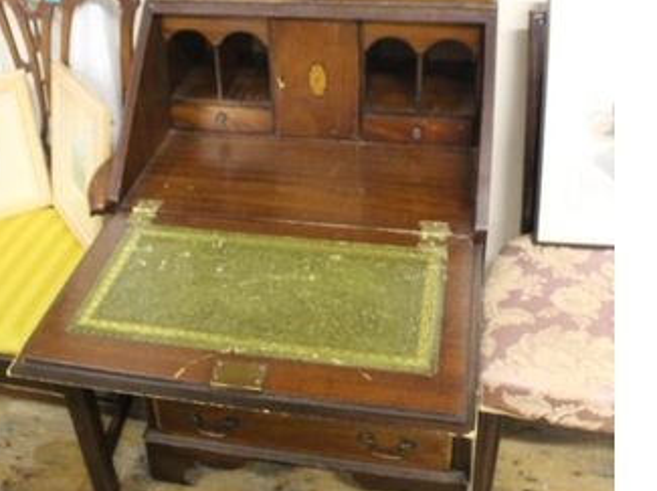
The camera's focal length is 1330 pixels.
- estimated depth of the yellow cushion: 2.39 m
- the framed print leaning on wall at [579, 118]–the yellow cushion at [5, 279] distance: 1.05 m
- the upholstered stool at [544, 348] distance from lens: 2.10 m
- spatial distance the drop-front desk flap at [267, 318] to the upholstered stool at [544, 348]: 0.45 m
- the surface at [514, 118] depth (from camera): 2.42 m
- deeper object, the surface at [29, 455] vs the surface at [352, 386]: the surface at [29, 455]
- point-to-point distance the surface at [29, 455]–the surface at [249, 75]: 0.84 m
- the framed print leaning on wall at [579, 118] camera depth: 2.27 m
